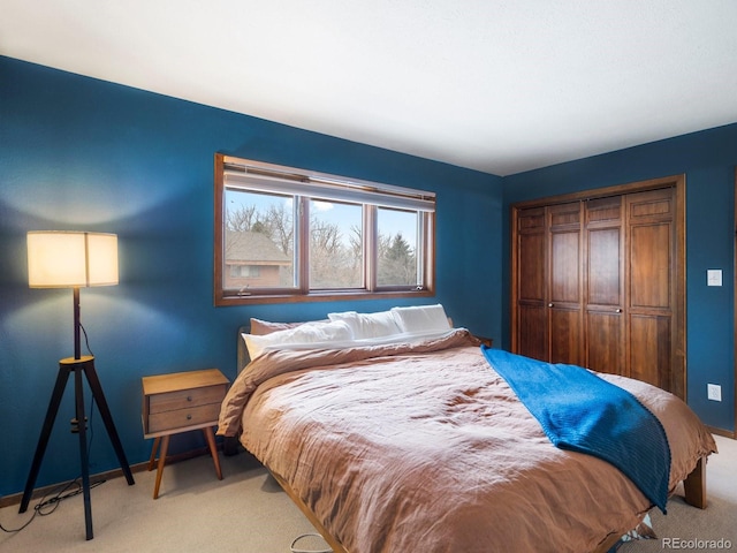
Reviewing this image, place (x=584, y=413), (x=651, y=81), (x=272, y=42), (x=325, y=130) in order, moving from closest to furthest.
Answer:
1. (x=584, y=413)
2. (x=272, y=42)
3. (x=651, y=81)
4. (x=325, y=130)

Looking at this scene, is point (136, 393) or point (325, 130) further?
point (325, 130)

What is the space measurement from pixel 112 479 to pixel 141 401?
46cm

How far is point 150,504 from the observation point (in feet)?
6.84

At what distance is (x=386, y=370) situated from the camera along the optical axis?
7.75 feet

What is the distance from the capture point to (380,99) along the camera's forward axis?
2.61m

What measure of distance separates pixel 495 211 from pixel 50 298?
4210 mm

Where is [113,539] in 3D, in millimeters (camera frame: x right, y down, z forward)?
(-1194, 1232, 1807)

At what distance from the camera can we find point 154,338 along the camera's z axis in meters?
2.50

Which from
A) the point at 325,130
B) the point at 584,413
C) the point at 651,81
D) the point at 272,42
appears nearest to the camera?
the point at 584,413

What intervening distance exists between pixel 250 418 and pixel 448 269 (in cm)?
268

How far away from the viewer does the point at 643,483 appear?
1407mm

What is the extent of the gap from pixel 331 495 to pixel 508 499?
0.61 m

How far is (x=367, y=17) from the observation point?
5.82ft

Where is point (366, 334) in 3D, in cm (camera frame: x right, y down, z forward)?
(-1, 45, 297)

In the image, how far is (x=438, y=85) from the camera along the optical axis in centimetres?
241

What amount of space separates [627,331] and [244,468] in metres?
3.48

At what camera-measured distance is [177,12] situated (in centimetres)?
175

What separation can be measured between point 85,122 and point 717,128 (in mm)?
4527

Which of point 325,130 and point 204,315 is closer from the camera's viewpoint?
point 204,315

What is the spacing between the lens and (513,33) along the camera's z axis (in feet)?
6.16

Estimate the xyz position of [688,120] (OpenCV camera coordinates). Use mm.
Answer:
(2434, -1188, 2939)

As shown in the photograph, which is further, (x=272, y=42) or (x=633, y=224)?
(x=633, y=224)
